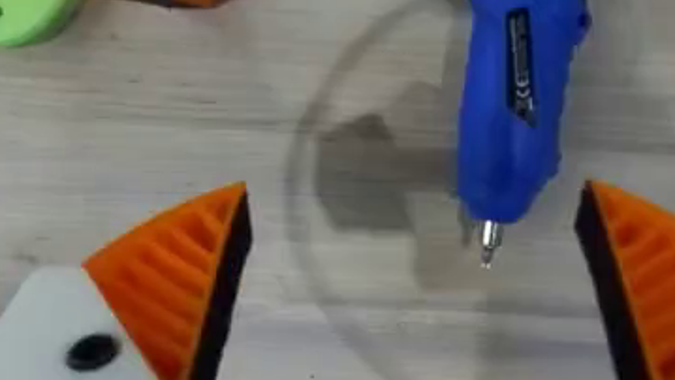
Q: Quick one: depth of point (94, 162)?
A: 368 millimeters.
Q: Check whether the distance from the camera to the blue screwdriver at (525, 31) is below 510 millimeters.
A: Yep.
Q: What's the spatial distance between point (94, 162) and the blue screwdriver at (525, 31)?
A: 226 millimeters.
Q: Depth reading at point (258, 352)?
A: 377 millimeters.
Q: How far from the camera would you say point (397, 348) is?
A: 366 millimeters.
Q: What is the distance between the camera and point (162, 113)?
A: 358 millimeters.
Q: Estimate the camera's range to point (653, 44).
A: 318 millimeters.
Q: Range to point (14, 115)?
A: 368 millimeters.
